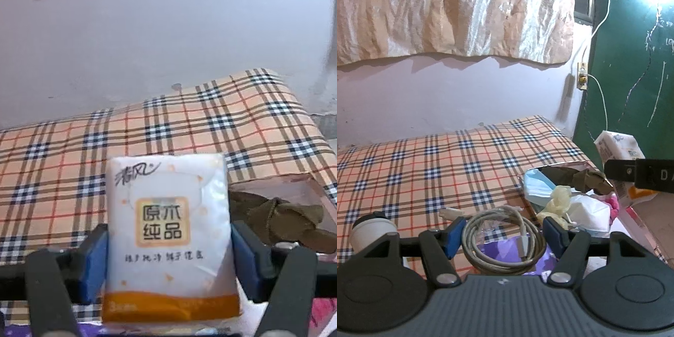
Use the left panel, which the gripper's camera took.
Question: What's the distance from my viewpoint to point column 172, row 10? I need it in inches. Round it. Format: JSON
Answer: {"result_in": 38}

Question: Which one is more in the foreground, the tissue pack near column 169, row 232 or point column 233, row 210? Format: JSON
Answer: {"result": "tissue pack near column 169, row 232"}

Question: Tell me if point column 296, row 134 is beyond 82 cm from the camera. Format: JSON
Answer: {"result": false}

